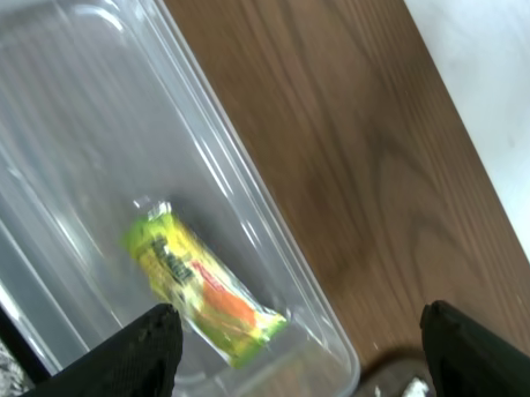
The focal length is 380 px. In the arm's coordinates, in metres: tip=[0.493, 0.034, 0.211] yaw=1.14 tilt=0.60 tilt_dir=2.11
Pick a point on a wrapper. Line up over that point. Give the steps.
Wrapper: at (194, 283)
Going straight down, the gripper lands at: (199, 241)
Error right in the image ≈ -0.005 m
Error up in the image ≈ -0.029 m
Image right, in the arm's axes = (cos(yaw), sin(yaw)) = (cos(1.14), sin(1.14)) = (0.418, 0.909)
Image up, in the arm's axes = (-sin(yaw), cos(yaw)) = (-0.909, 0.418)
Move = error right · image right + error up · image up = -0.005 · (0.418, 0.909) + (-0.029) · (-0.909, 0.418) = (0.024, -0.017) m
New position = tip + move = (0.493, 0.034) + (0.024, -0.017) = (0.517, 0.017) m
Length of the move = √(0.024² + (-0.017)²) = 0.029 m
Lined up before moving (within 0.02 m)? 0.029 ≥ 0.02, so no
